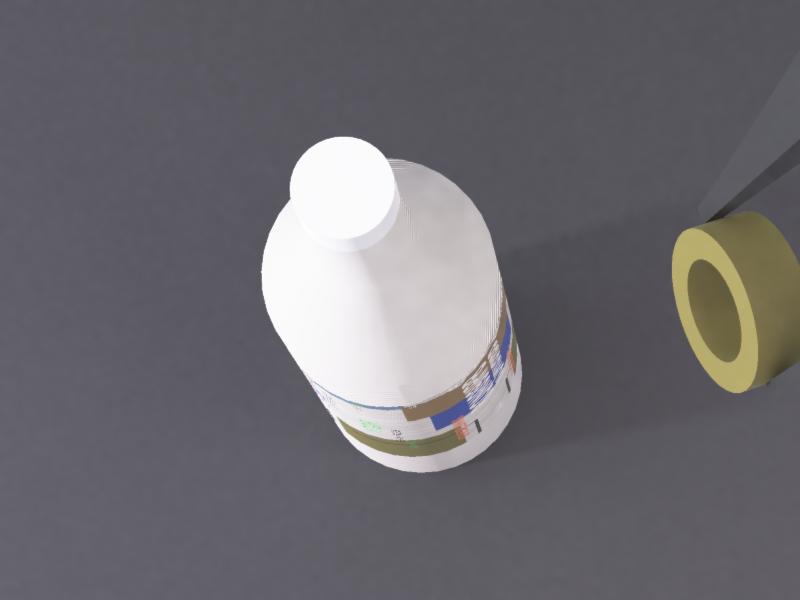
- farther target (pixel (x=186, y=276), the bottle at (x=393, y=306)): pixel (x=186, y=276)
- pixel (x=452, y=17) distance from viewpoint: 119.0 cm
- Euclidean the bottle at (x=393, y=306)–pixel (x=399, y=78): 26.4 cm
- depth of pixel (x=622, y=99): 117.7 cm
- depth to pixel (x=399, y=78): 118.6 cm
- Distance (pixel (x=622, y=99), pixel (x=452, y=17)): 7.4 cm
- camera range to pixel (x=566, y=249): 116.7 cm
